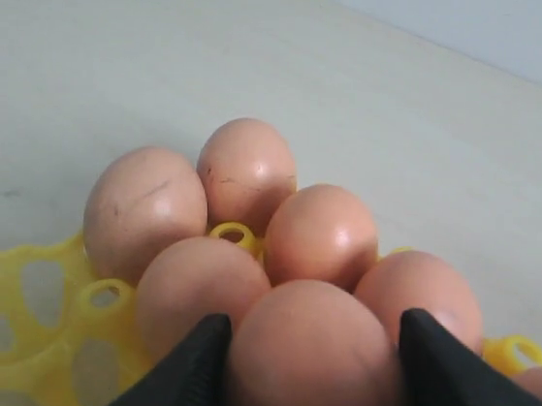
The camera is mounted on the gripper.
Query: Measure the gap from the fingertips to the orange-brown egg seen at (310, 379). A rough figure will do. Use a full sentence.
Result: The orange-brown egg seen at (310, 379) sits 3cm from the gripper's fingertips.
